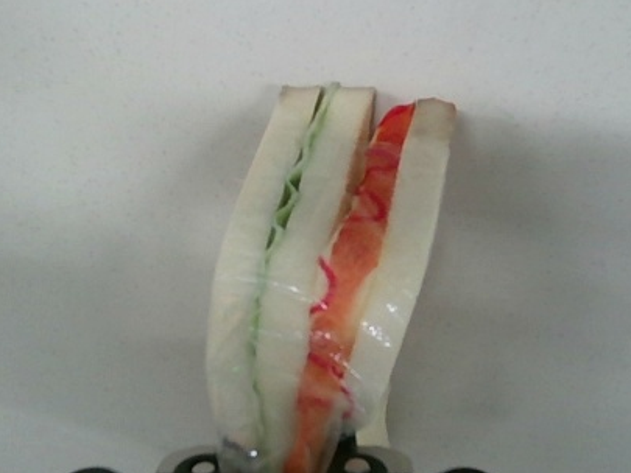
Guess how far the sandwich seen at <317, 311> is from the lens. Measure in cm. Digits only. 12.7
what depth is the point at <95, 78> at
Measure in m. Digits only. 0.182
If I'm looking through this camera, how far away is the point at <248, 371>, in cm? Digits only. 12.3
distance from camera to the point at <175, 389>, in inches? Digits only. 8.6
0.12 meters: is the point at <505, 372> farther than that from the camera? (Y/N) Y
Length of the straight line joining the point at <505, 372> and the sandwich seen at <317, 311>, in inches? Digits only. 4.0
